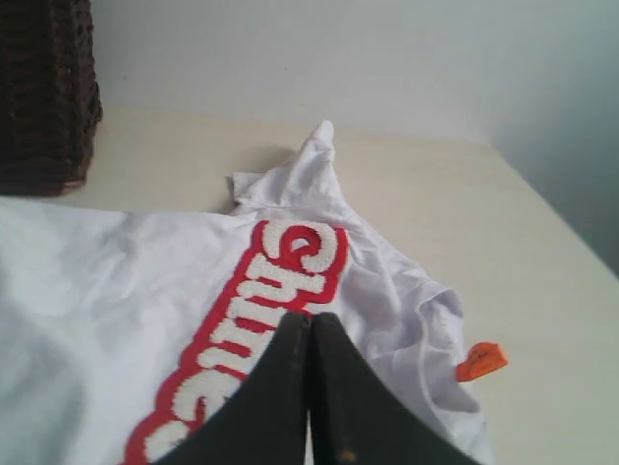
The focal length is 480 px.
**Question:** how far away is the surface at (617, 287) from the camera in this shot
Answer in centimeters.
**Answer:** 49.9

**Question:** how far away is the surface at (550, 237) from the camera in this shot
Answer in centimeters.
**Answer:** 55.7

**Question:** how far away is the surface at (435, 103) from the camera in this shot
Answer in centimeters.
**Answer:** 70.7

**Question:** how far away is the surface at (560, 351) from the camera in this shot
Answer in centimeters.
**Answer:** 40.5

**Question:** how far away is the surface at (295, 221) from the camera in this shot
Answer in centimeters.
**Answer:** 46.0

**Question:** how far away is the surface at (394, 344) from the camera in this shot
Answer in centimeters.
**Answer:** 35.3

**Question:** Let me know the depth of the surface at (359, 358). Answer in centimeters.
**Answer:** 9.5

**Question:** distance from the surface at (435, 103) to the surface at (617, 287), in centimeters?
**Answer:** 34.5

